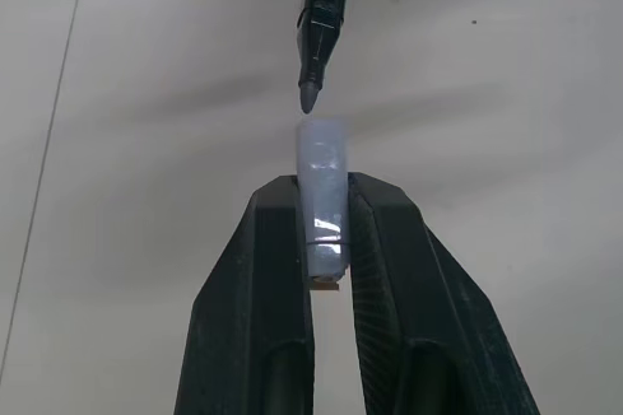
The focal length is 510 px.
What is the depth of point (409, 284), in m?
0.066
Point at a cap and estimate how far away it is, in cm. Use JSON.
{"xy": [321, 191], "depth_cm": 9.2}
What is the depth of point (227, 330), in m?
0.063
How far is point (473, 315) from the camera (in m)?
0.064
